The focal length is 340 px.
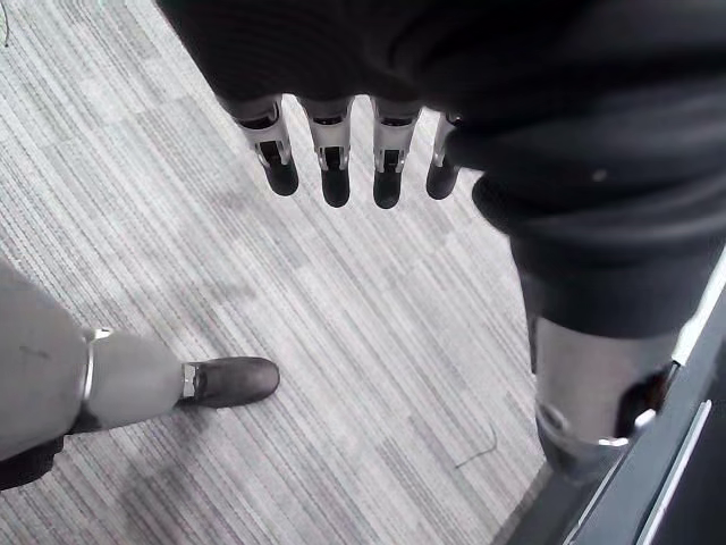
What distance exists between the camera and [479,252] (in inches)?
28.01

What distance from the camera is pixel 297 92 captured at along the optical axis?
94 millimetres

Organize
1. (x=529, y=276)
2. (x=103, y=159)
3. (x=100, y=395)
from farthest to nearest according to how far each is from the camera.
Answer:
(x=103, y=159) > (x=100, y=395) > (x=529, y=276)

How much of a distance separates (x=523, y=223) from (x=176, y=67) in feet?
2.37

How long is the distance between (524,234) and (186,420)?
54.1 centimetres

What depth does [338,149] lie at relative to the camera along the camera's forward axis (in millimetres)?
154

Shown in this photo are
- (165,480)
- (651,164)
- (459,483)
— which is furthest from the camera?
(459,483)

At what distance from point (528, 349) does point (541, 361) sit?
26.36 inches

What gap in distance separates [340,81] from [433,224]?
624mm

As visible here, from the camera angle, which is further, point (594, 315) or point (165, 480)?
point (165, 480)

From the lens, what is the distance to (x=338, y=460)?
1.738 ft

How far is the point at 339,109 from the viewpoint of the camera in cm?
12.1

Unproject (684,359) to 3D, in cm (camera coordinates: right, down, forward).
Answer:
(56.9, 14.2, 63.6)

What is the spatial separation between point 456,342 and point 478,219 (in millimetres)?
268

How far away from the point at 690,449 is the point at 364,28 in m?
0.81

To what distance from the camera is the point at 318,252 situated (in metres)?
0.60

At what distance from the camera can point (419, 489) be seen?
1.832ft

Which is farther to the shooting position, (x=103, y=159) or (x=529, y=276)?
(x=103, y=159)

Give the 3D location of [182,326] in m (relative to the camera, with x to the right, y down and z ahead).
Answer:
(-0.279, 0.065, 0.504)

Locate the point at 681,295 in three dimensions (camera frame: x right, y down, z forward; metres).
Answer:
(0.057, 0.003, 0.065)

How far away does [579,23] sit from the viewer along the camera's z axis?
0.05 m

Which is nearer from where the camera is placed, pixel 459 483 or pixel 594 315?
pixel 594 315

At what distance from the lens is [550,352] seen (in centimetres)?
8.3
